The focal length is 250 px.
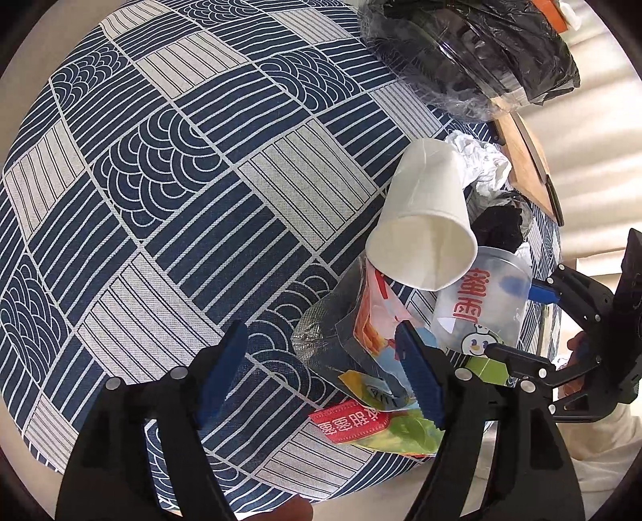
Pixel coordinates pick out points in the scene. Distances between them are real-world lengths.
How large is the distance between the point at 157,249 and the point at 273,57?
0.586 ft

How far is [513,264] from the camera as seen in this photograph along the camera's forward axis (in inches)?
5.65

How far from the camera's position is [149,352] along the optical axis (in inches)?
4.29

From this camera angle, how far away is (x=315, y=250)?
0.154 meters

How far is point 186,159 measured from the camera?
127mm

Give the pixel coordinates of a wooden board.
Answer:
(525,161)

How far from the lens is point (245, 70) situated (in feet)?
0.476

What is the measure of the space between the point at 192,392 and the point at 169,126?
0.153 m

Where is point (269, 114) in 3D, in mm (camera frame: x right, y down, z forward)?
(-36, -103, 150)

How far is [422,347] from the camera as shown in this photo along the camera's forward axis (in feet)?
0.287

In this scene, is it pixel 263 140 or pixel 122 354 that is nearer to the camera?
pixel 122 354

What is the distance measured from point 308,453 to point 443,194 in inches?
7.26

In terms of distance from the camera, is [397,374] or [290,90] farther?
[290,90]

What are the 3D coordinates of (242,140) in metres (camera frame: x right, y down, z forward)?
(-0.050, -0.078, 0.141)

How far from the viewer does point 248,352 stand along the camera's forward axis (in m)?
0.132

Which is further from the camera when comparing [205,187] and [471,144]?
[471,144]

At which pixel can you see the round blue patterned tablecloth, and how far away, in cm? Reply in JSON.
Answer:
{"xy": [160, 200], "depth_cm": 11.9}

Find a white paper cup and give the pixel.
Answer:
(425,224)

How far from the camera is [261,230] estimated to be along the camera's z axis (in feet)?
0.467

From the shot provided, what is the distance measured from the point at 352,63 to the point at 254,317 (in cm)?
24.5
